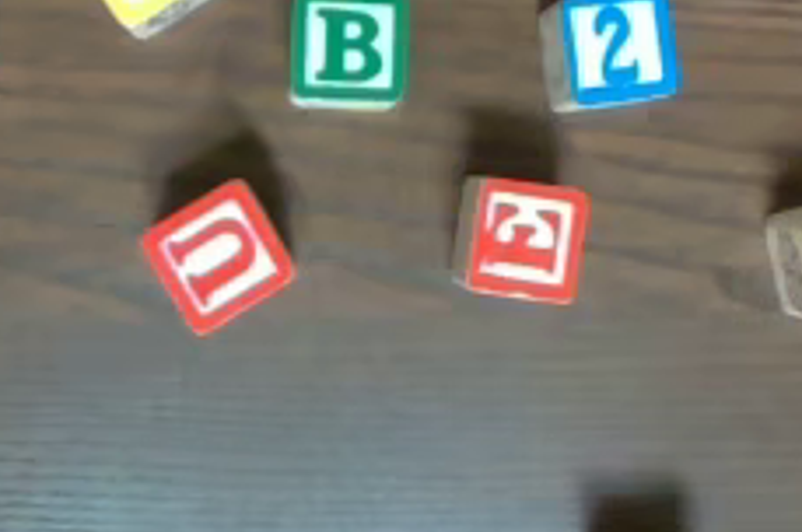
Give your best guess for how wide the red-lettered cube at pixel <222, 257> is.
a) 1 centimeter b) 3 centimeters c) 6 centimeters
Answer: b) 3 centimeters
